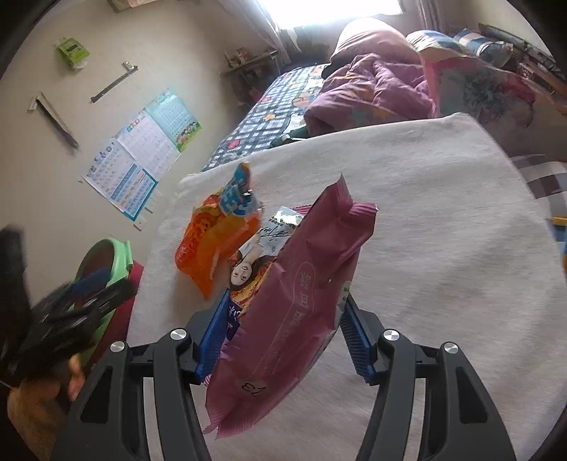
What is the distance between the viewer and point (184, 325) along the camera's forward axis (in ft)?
0.689

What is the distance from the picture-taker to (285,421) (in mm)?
128

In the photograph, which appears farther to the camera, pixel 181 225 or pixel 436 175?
pixel 181 225

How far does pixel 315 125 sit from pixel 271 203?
0.627 m

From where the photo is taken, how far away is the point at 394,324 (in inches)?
5.59

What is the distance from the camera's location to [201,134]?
6.239 feet

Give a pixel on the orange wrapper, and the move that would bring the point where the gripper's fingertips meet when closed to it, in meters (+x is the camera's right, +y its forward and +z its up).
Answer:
[209, 248], offset (-0.078, 0.086, 0.028)

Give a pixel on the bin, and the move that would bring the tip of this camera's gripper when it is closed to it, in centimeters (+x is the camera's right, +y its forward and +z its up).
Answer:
(120, 258), offset (-25.1, 13.2, 0.8)

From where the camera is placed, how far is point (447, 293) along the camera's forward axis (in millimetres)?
134

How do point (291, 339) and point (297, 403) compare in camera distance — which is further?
point (297, 403)

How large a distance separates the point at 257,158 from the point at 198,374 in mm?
306

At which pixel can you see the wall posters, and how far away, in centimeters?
[141, 149], 134.7 centimeters

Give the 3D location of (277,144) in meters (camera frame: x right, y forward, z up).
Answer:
(-0.030, 0.898, 0.423)

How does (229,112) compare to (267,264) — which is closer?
(267,264)

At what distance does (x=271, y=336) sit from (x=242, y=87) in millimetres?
2967

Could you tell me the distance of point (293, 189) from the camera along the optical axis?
0.256m

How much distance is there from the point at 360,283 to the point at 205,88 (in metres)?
2.513

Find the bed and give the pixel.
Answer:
[276, 110]

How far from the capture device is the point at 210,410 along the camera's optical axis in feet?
0.272

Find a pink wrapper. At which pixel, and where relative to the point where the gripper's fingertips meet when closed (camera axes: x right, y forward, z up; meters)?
(293,304), offset (0.003, -0.036, 0.008)

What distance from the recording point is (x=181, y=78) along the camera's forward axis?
1.522 metres

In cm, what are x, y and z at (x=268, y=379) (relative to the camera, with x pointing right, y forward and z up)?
(-0.8, 9.0, -6.8)
